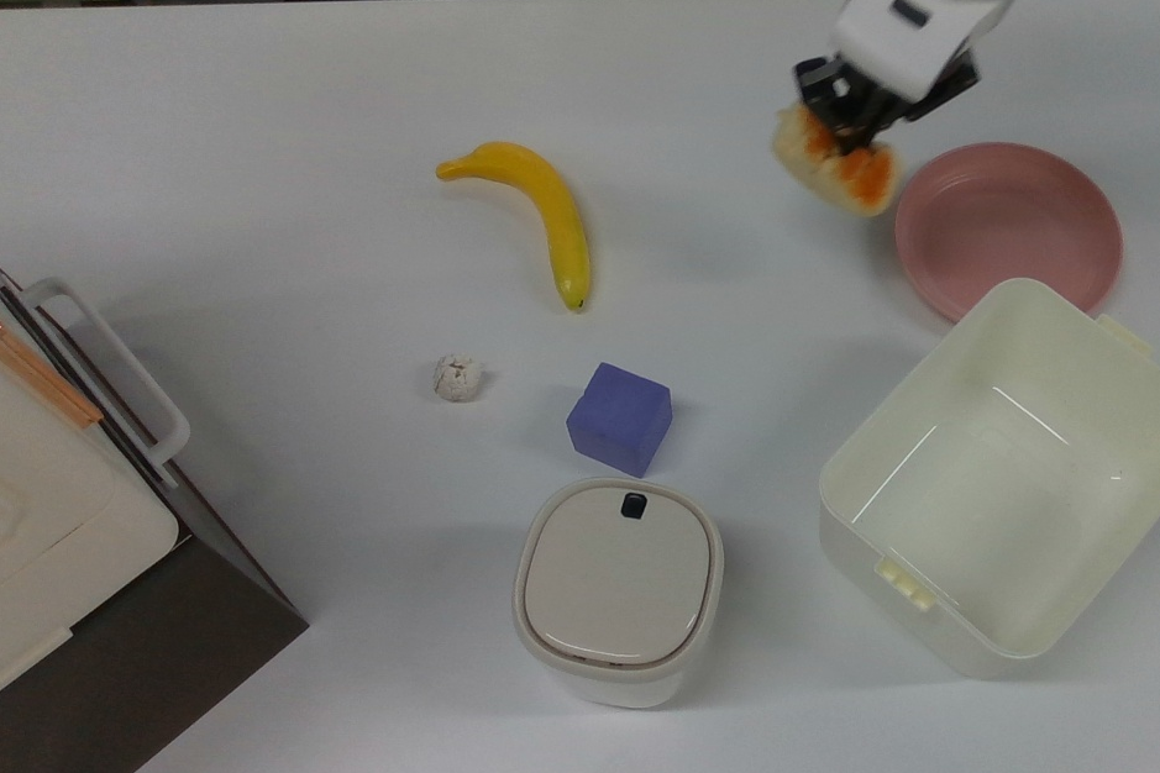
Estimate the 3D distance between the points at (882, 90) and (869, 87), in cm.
1.0
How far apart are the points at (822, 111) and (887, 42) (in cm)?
14.9
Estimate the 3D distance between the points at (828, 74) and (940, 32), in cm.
12.8
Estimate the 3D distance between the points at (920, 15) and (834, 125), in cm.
16.9
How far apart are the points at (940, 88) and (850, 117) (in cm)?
6.4
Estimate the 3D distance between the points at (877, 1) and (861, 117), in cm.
16.7
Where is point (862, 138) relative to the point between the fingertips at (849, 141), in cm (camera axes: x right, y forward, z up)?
0.8, -1.6, -0.2
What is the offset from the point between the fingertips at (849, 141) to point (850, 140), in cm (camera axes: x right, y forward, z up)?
-0.2, -2.6, -0.5
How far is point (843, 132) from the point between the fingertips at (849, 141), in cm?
3.1
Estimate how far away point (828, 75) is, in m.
0.717
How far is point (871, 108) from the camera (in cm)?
74.5
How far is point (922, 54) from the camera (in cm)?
59.8
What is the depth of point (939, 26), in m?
0.599
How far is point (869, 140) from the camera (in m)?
0.801
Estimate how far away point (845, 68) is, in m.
0.705
